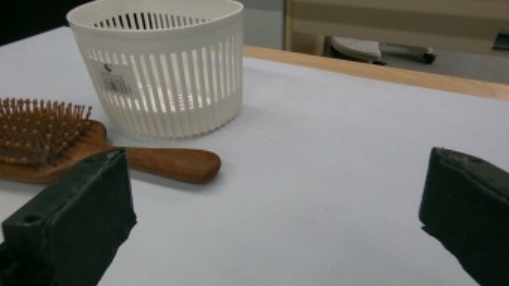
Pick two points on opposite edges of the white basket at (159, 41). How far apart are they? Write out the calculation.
Real span ≈ 13.8 cm
Edge pixels: (93, 80), (241, 22)
Span in pixels = √((241 - 93)² + (80 - 22)²) = 159 px
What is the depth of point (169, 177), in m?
0.25
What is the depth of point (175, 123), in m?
0.28
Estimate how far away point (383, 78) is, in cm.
41.9
